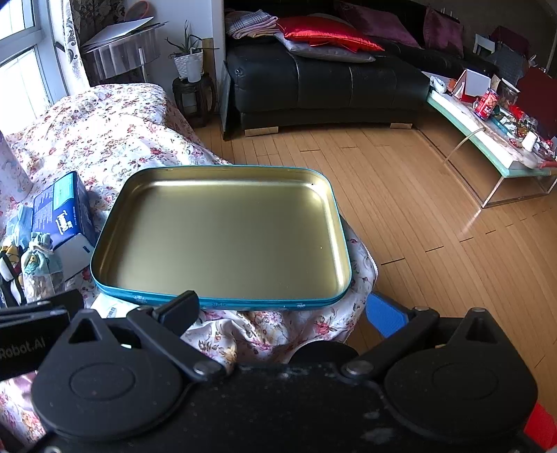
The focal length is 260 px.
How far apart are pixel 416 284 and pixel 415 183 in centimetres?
49.0

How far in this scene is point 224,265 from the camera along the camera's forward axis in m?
0.297

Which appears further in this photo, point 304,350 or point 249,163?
point 249,163

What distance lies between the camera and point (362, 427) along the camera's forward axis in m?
0.038

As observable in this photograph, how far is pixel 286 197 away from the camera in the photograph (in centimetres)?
37.3

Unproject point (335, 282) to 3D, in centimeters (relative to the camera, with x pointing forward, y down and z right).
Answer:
(30.0, 6.1, 5.9)

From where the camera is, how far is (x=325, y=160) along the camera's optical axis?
104.4 cm

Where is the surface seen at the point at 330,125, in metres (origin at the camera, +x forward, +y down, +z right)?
(1.210, -0.520, 0.229)

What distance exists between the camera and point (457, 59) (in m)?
1.675

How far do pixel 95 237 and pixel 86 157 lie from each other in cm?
26.3

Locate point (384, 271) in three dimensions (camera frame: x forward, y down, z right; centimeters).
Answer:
(74.1, 12.3, 30.1)

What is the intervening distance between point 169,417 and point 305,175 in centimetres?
36.3

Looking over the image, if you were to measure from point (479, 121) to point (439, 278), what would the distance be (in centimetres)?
75.0

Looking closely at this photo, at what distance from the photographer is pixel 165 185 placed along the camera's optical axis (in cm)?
36.5

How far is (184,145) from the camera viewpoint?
45.3 centimetres

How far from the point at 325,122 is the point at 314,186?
897 millimetres

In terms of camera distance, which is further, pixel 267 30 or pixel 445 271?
pixel 267 30

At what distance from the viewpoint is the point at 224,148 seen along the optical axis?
3.526 ft

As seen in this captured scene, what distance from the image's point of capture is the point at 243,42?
3.374 ft

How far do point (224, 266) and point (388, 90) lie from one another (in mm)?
1159

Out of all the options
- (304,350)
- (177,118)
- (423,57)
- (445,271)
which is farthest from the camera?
(423,57)

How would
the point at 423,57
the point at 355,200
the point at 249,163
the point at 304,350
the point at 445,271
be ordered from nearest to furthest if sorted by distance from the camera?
the point at 304,350 → the point at 445,271 → the point at 355,200 → the point at 249,163 → the point at 423,57

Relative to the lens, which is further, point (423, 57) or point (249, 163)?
point (423, 57)
